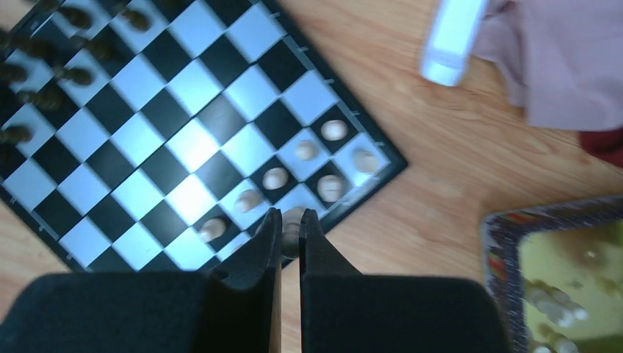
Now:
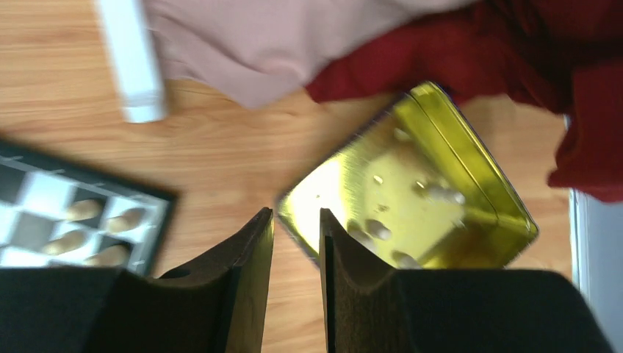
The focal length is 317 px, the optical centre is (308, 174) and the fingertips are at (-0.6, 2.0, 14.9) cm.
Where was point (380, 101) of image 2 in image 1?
out of view
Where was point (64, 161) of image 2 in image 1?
[336, 75]
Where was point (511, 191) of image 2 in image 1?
out of view
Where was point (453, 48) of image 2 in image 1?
out of view
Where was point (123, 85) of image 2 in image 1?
[435, 37]
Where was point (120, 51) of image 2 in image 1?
[455, 3]
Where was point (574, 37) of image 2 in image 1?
out of view
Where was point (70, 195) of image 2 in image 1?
[327, 108]
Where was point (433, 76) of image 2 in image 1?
out of view
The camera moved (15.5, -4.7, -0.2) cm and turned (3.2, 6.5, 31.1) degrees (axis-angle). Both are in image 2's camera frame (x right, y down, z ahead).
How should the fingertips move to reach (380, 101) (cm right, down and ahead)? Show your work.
Same point in image 1: out of view, so can't triangulate
Depth by eye ≈ 30.2 cm
Right of the camera = (x - centre x) × depth / focal length = (380 - 308) × 30.2 / 317 = 6.9 cm
Down from the camera = (y - centre y) × depth / focal length = (101 - 174) × 30.2 / 317 = -7.0 cm
From the fingertips = (right, down, depth) - fingertips = (6.9, -7.0, 30.2) - (-0.6, 2.0, 14.9) = (7.5, -9.0, 15.3) cm
Is that point where the fingertips would close? no
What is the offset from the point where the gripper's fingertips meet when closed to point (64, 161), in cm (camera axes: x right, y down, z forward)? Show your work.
Same point in image 1: (336, 75)
Lens distortion: small
With the camera's turn undone = (336, 75) rotated by (-3.2, -6.5, -31.1) degrees = (252, 102)
Shift in x = 252 - 64 = 188 px
Pixels from centre = 252 - 308 = -56 px
Depth = (focal length × move right - pixels from centre × move ahead) / shift = (317 × 15.5 - (-56) × (-0.2)) / 188 = (4913.5 - 11.2) / 188 = 4902.3 / 188 = 26.1 cm
Right of the camera ≈ -20.4 cm
Down from the camera ≈ -1.1 cm
From the fingertips = (right, down, depth) - fingertips = (-20.4, -1.1, 26.1) - (-0.6, 2.0, 14.9) = (-19.8, -3.1, 11.2) cm
Is that point where the fingertips would close? no
